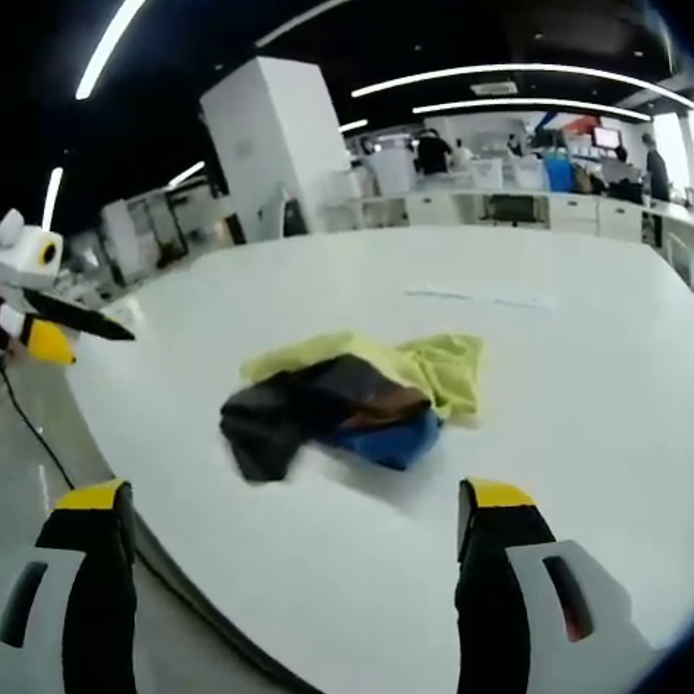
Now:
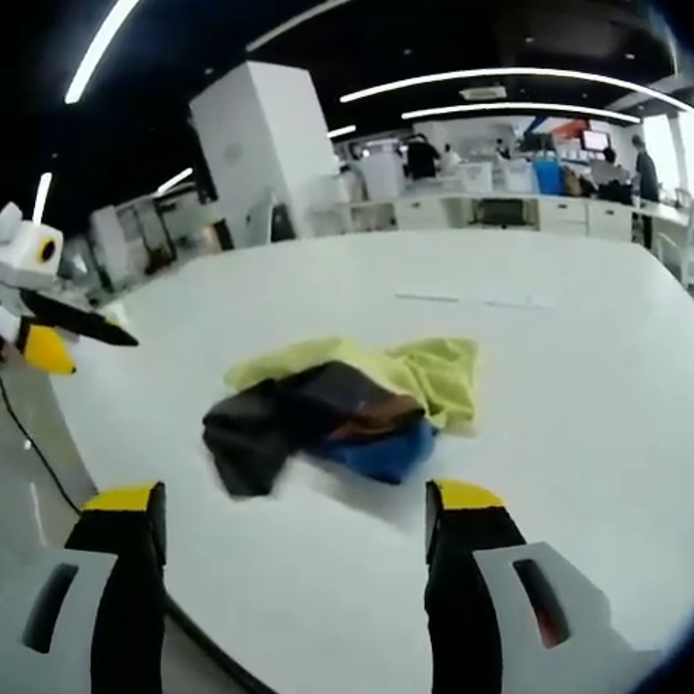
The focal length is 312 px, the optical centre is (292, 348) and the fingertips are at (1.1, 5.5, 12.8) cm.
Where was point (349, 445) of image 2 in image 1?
[359, 433]
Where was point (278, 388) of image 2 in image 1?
[293, 380]
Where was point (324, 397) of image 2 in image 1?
[336, 389]
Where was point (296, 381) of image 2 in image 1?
[310, 373]
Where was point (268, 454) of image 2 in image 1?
[282, 443]
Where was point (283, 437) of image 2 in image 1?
[297, 426]
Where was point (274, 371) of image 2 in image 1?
[288, 363]
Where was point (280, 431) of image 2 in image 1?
[294, 421]
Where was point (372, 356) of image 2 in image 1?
[382, 350]
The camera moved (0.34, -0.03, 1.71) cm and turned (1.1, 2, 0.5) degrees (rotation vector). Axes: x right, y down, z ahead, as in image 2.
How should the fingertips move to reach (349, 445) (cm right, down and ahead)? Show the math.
Same point in image 1: (359, 433)
Lens distortion: small
With the camera's turn undone = (359, 433) rotated by (-1.1, -2, -0.5) degrees = (349, 438)
Parallax in y = 438 − 445 = -7 px, too small to triangulate
Estimated depth ≈ 24.5 cm
Right of the camera ≈ 4.7 cm
Down from the camera ≈ 8.0 cm
From the fingertips = (right, down, depth) − fingertips = (4.7, 8.0, 24.5) − (1.1, 5.5, 12.8) = (3.6, 2.5, 11.7) cm
Is that point where the fingertips would close? no
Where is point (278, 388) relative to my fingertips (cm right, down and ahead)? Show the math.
Same point in image 1: (293, 380)
Lens distortion: small
With the camera's turn undone = (293, 380) rotated by (-1.1, -2, -0.5) degrees = (282, 386)
Parallax in x = 282 − 278 = 4 px, too small to triangulate
Estimated depth ≈ 32.2 cm
Right of the camera = (x − centre x) × depth ÷ focal length = (278 − 292) × 32.2 ÷ 312 = -1.4 cm
Down from the camera = (y − centre y) × depth ÷ focal length = (388 − 348) × 32.2 ÷ 312 = 4.1 cm
From the fingertips = (right, down, depth) − fingertips = (-1.4, 4.1, 32.2) − (1.1, 5.5, 12.8) = (-2.5, -1.4, 19.4) cm
Is that point where the fingertips would close? no
